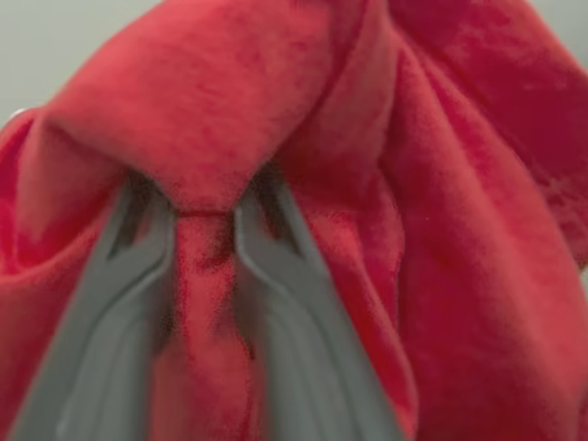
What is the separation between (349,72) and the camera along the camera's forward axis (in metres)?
0.090

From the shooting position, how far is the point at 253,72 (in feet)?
0.276

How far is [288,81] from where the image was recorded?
0.086m

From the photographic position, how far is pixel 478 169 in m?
0.106

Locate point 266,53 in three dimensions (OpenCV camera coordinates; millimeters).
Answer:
(-4, -23, 85)

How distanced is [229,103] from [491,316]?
0.050 metres

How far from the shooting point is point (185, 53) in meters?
0.084

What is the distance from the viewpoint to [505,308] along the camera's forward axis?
0.099 meters

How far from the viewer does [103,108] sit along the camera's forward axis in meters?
0.084

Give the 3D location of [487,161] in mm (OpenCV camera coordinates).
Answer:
(31, -10, 107)

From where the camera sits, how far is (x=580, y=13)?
130.3cm

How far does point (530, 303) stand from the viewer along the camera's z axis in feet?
0.334

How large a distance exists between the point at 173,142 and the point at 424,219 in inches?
1.65

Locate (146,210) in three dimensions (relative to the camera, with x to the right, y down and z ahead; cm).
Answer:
(-2.0, -0.1, 8.6)
